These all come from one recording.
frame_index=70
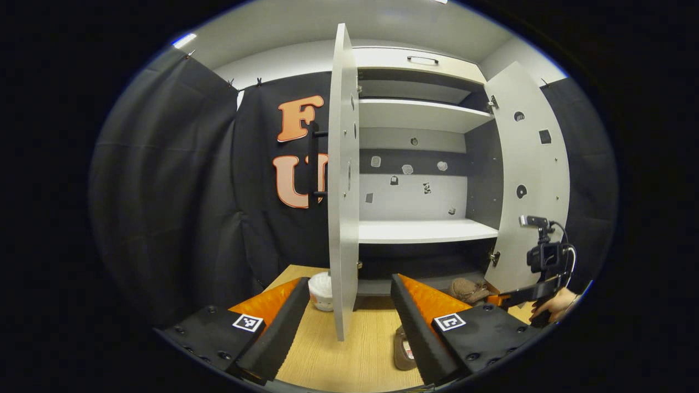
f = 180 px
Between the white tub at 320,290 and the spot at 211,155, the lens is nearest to the white tub at 320,290.
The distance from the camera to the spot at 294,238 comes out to 1024 mm.
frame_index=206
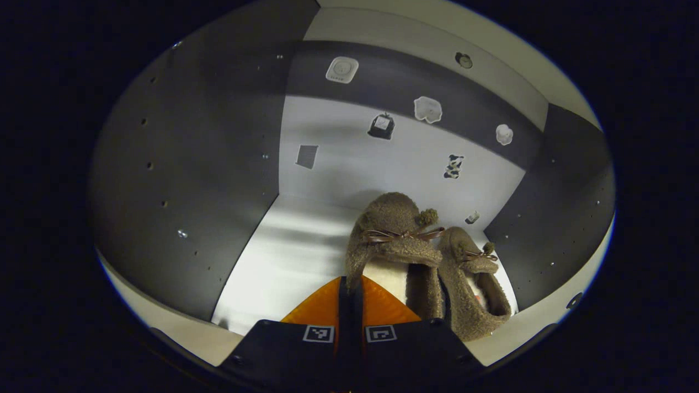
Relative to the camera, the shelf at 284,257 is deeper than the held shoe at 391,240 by 90 mm.
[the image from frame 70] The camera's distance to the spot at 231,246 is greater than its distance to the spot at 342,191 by 578 mm.
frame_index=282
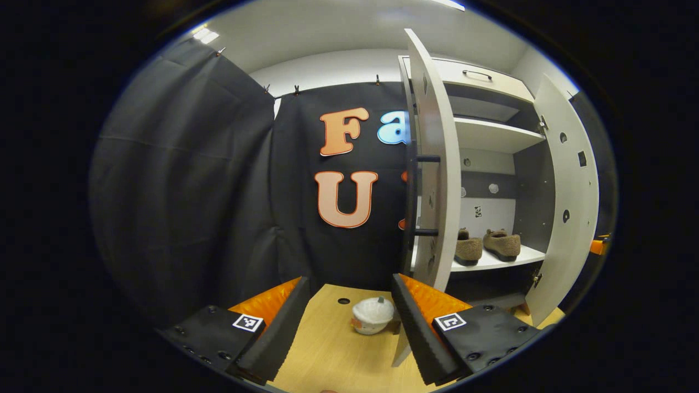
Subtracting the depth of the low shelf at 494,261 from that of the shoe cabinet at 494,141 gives 138 mm.
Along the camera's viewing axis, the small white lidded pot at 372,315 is 421 mm out.
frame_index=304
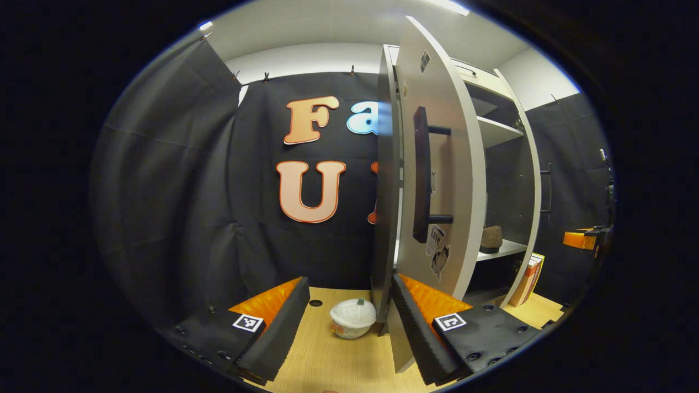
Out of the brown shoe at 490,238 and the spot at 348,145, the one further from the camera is the spot at 348,145.
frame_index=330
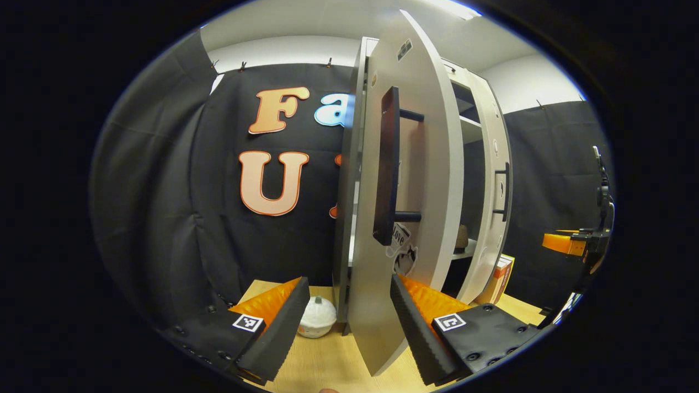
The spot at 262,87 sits 746 mm from the camera.
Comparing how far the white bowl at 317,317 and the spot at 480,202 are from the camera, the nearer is the white bowl at 317,317.
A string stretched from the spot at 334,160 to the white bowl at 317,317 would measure 716 mm.
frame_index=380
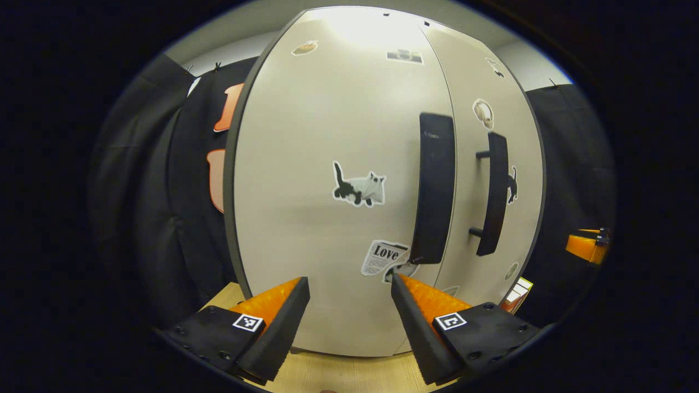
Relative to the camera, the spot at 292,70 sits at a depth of 185 mm.
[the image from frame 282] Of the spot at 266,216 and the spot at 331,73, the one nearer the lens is the spot at 266,216.
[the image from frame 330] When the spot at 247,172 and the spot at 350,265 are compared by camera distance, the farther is the spot at 247,172.
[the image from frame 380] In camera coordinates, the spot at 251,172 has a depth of 201 mm.
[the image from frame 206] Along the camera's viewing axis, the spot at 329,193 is 333 mm out.
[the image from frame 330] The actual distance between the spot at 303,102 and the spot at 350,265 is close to 873 mm.
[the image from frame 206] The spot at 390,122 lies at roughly 240 mm from the camera.
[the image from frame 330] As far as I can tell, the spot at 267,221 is 780 mm from the camera.
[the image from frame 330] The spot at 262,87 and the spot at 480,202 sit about 1283 mm from each other.
